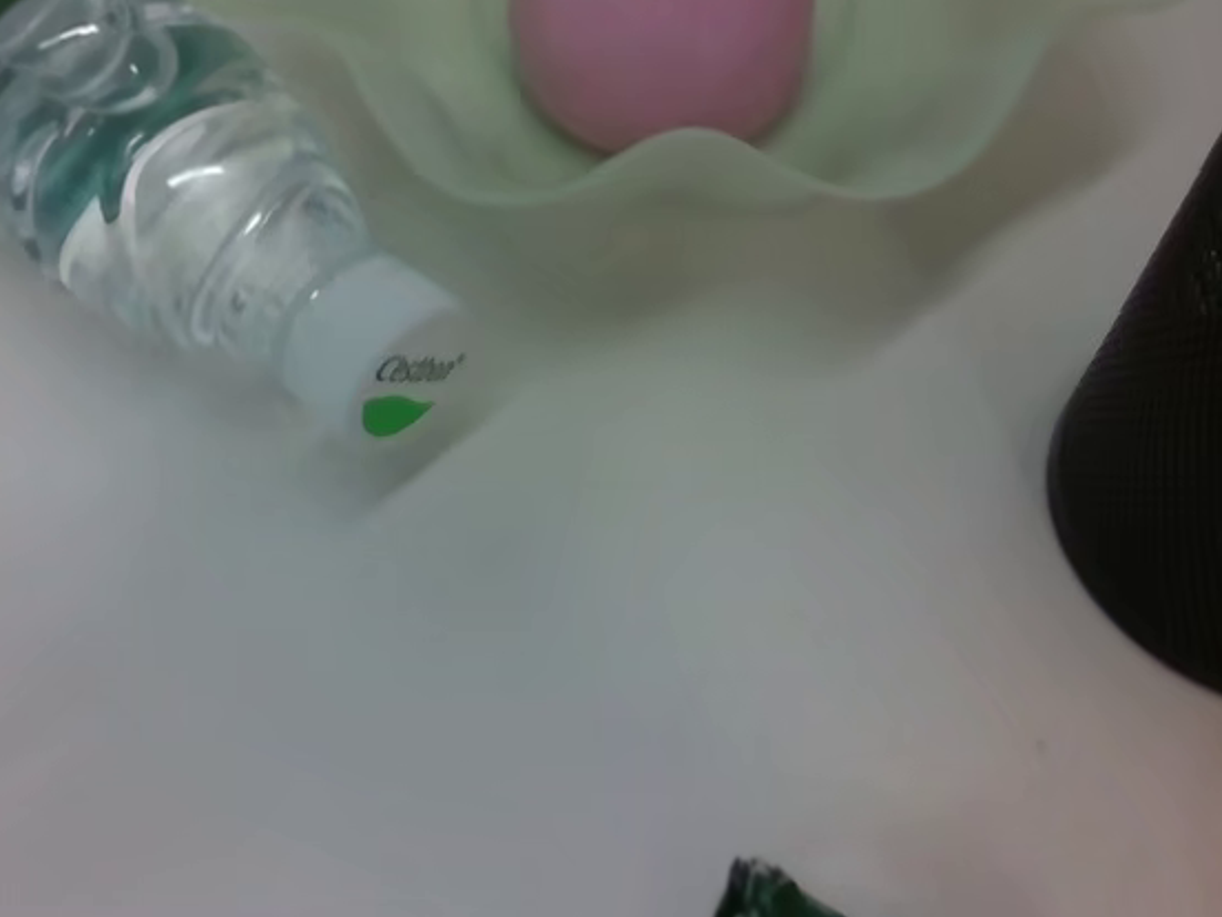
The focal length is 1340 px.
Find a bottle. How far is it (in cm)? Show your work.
Location: (114, 131)
Edge pixels: (39, 262), (220, 27)
Size in pixels = sqrt((220 - 39)**2 + (262 - 27)**2) = 297 px
Actual size ~ 5.5 cm
Depth = focal length * actual size / size in pixels = 1340 * 5.5 / 297 = 24.8 cm
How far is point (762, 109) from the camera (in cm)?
27.5
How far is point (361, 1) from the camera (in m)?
0.297
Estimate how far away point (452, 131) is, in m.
0.266
